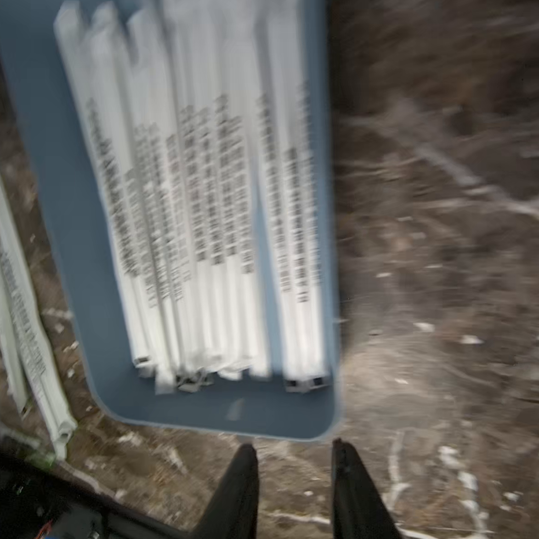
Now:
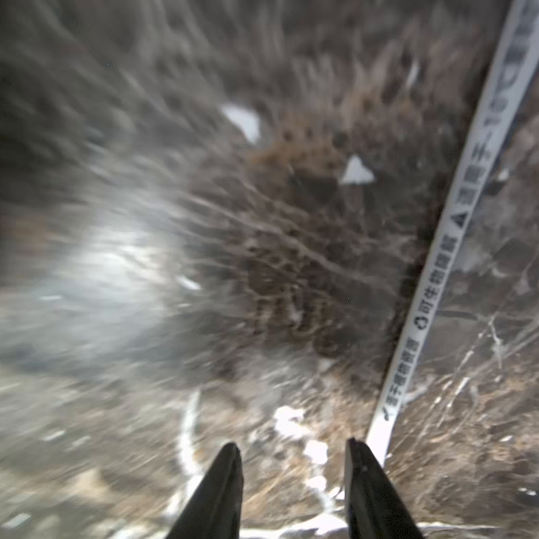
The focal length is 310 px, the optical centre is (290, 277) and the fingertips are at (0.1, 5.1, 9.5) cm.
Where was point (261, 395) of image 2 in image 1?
[433, 437]
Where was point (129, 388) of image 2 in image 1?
[371, 426]
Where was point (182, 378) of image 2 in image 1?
[394, 424]
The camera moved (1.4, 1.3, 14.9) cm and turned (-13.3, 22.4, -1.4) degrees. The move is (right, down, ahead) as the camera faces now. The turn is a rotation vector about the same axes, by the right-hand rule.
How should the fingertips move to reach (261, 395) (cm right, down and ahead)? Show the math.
In image 1: (433, 437)
Lens distortion: small, but non-square pixels can throw off triangulation
Depth ≈ 10.6 cm
Right of the camera ≈ -1.0 cm
Down from the camera ≈ 3.8 cm
From the fingertips = (right, down, depth) - fingertips = (-1.0, 3.8, 10.6) - (0.1, 5.1, 9.5) = (-1.1, -1.3, 1.1) cm
Between the fingers? no
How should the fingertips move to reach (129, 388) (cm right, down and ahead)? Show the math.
In image 1: (371, 426)
Lens distortion: small
With the camera's turn undone = (371, 426) rotated by (13.3, -22.4, 1.4) degrees = (243, 343)
Disparity in x = 243 - 129 = 114 px
Pixels from centre = 243 - 290 = -47 px
Depth = (focal length × move right - pixels from centre × move ahead) / disparity = (310 × 1.4 - (-47) × 14.9) / 114 = (434 - (-700.3)) / 114 = 1134.3 / 114 = 9.9 cm
Right of the camera ≈ -5.2 cm
Down from the camera ≈ 3.3 cm
From the fingertips = (right, down, depth) - fingertips = (-5.2, 3.3, 9.9) - (0.1, 5.1, 9.5) = (-5.3, -1.8, 0.4) cm
Between the fingers? no
